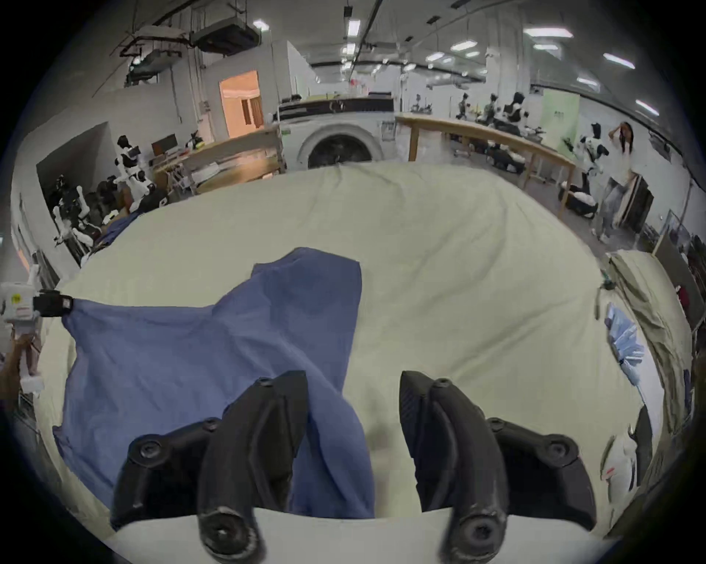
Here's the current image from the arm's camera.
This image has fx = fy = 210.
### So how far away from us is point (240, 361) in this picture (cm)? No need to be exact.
Roughly 20cm.

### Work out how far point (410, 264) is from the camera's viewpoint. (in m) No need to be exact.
The depth is 0.28m.

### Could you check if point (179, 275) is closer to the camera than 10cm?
nope

